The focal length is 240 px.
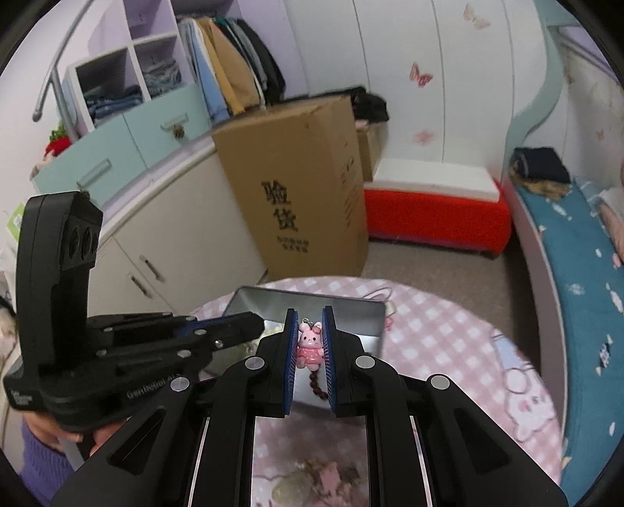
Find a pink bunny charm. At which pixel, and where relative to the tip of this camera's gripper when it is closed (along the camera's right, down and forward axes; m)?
[309, 344], offset (0.000, 0.008, -0.009)

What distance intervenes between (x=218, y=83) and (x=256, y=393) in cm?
109.3

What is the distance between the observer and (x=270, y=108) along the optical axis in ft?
3.217

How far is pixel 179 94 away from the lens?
691 millimetres

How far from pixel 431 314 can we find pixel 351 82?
130.1cm

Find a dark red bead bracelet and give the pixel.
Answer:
[315,384]

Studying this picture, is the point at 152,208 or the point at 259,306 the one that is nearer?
the point at 259,306

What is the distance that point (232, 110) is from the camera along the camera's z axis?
83.3 cm

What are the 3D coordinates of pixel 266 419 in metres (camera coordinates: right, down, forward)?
(-0.040, 0.157, 0.196)

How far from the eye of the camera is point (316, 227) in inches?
35.86

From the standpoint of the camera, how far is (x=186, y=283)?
2.717ft

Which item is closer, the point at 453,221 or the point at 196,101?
the point at 196,101

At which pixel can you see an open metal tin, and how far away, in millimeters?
(312, 299), 215 millimeters

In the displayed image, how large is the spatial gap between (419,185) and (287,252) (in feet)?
2.324

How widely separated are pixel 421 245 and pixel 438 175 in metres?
0.411

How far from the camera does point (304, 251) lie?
1038mm

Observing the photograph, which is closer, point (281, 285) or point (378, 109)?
point (281, 285)

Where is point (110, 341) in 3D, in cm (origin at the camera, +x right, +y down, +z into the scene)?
(-12.8, 5.3, 11.0)

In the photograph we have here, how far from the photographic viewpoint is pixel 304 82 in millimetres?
1081

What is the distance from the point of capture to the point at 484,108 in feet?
2.658
